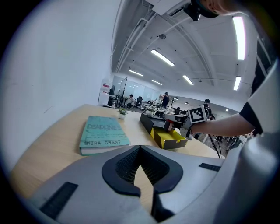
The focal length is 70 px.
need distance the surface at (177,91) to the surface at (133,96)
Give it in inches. 153.4
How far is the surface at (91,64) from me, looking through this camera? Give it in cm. 64.3
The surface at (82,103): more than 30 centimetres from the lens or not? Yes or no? yes
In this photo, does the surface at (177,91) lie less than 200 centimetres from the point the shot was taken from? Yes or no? no
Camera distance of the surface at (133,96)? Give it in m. 5.733
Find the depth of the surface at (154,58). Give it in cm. 349.8
